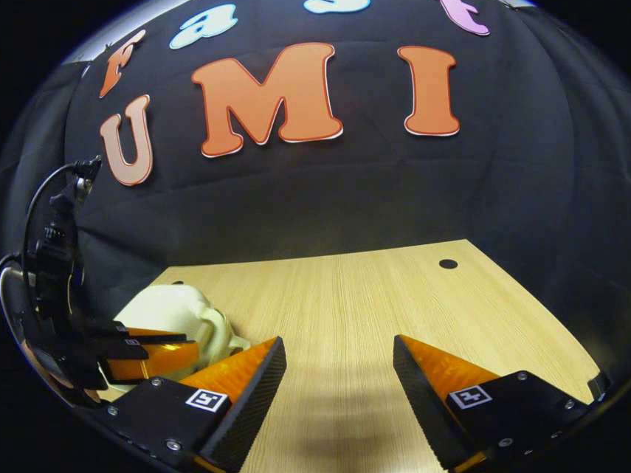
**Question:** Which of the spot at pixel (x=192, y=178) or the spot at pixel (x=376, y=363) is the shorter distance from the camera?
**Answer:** Of the spot at pixel (x=192, y=178) and the spot at pixel (x=376, y=363), the camera is closer to the spot at pixel (x=376, y=363).

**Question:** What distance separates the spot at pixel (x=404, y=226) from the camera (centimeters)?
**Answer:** Relative to the camera, the spot at pixel (x=404, y=226) sits at a depth of 63.6 cm.

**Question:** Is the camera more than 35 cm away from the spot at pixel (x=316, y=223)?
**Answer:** Yes.

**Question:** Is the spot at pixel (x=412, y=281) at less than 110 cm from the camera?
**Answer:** Yes.

